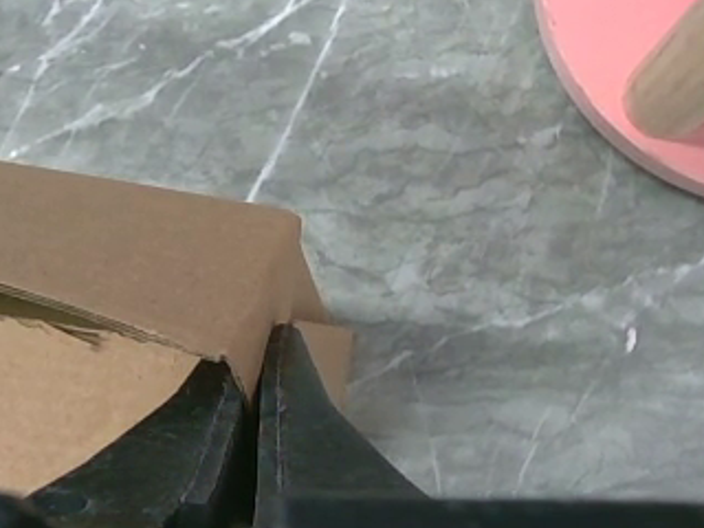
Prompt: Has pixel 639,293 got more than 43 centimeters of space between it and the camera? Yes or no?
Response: No.

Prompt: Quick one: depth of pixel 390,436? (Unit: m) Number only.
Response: 0.336

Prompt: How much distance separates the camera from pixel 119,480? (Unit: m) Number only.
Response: 0.081

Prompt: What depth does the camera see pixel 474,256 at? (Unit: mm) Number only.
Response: 341

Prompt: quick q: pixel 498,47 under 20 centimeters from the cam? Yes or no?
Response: No.

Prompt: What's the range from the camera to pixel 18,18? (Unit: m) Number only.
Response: 0.359

